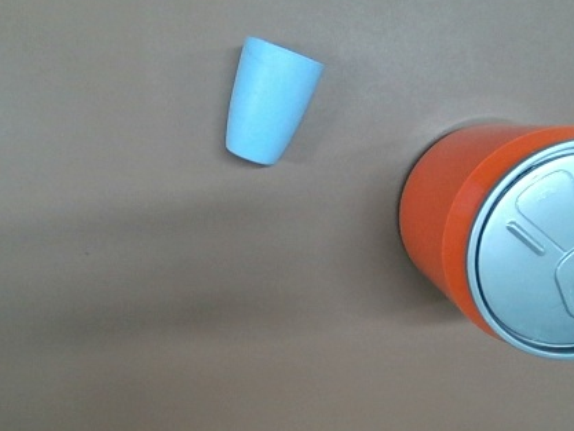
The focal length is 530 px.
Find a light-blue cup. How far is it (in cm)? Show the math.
Pixel: (277, 79)
Edge pixels: (242, 158), (285, 50)
Size in pixels = √((285 − 242)² + (158 − 50)²) = 116 px
Physical size ≈ 10.9 cm
Depth = focal length × physical size / size in pixels = 530 × 10.9 / 116 = 49.8 cm
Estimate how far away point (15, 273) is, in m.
0.59
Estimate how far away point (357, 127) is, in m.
0.56
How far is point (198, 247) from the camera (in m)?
0.59
